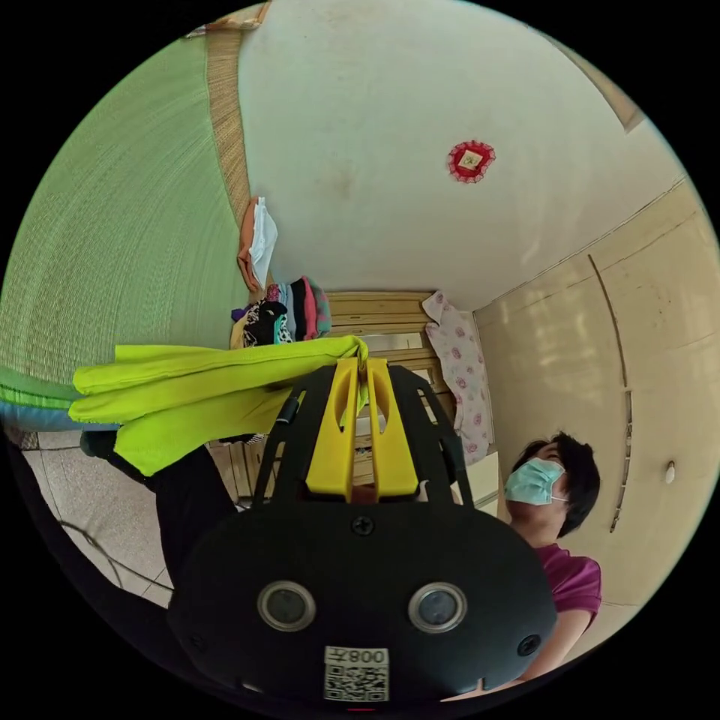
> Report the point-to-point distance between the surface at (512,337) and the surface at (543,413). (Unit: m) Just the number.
1.06
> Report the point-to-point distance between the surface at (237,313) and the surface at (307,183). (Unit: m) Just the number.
0.81
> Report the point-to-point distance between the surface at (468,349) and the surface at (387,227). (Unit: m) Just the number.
1.59
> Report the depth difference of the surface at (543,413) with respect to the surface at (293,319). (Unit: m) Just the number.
0.47
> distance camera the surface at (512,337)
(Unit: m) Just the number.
2.35
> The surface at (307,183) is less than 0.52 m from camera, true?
No.
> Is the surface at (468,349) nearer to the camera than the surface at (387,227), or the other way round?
surface at (387,227)
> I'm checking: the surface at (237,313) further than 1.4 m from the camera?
No.
